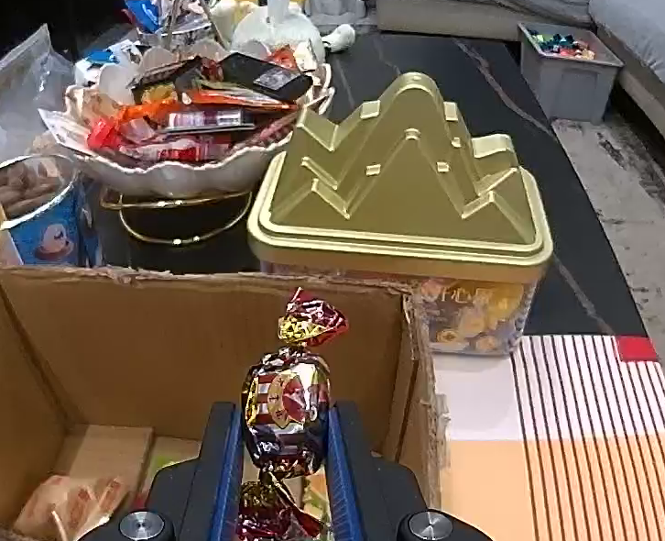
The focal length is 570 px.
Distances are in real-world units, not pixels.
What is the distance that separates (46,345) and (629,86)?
1599 millimetres

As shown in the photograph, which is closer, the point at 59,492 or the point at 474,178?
the point at 59,492

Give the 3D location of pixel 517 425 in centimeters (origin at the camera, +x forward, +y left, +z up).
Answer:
(37.0, -13.1, -10.8)

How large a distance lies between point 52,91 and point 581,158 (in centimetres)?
130.2

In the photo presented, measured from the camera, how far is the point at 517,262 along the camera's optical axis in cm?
34.9

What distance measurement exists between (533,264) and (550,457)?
0.131m

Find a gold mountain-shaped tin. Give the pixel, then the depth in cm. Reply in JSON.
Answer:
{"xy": [401, 192], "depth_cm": 34.9}

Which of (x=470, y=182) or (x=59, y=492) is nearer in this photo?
(x=59, y=492)

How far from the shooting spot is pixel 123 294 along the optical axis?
0.274 meters

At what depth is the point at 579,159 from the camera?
1.391 meters

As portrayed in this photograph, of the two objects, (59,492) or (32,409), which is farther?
(32,409)

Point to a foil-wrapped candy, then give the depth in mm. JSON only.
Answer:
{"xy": [288, 405], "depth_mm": 111}

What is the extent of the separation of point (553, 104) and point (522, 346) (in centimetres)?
132.8

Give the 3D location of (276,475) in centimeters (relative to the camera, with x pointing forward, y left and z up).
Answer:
(11.2, 1.1, -4.3)

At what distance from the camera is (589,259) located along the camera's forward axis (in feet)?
1.641

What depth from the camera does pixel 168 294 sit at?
27.2 centimetres

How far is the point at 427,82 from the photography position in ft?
1.107

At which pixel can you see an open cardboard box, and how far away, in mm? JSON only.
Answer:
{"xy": [57, 359], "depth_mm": 312}

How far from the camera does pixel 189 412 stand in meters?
0.334

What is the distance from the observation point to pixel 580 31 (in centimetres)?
159.9
